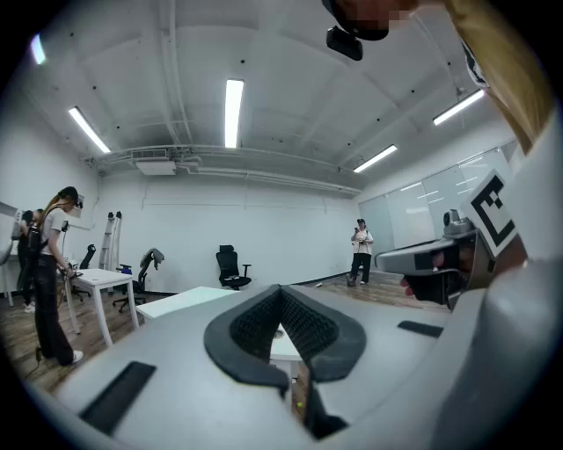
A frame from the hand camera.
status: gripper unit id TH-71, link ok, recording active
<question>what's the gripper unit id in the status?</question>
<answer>TH-71</answer>
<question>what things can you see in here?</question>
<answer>gripper jaws, white tables, office chairs, a ladder, people, ceiling lights</answer>
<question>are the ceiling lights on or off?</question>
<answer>on</answer>
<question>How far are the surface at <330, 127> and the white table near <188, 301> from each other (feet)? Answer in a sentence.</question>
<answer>The vector from the surface at <330, 127> to the white table near <188, 301> has a length of 13.3 feet.</answer>
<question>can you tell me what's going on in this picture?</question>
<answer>it's a fisheye view over a gripper's dark jaws in a white-walled room with tables, office chairs and a few people standing around.</answer>
